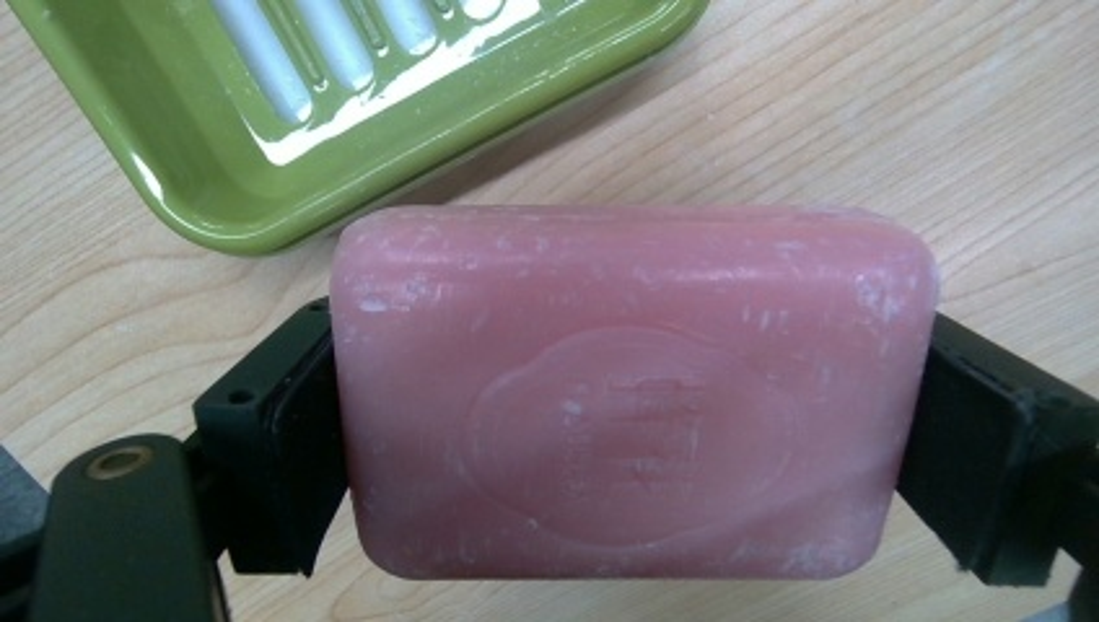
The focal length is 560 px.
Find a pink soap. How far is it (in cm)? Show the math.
Position in the image: (631, 369)
Endpoints: (343, 392), (916, 392)
Size in the image = 916 - 343 = 573 px
Actual size ≈ 7.4 cm
Distance = focal length * actual size / size in the image = 560 * 7.4 / 573 = 7.2 cm
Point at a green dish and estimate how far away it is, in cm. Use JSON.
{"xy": [257, 149], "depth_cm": 13.7}
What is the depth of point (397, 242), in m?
0.07
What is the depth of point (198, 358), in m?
0.16
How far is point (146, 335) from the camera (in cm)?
16.2
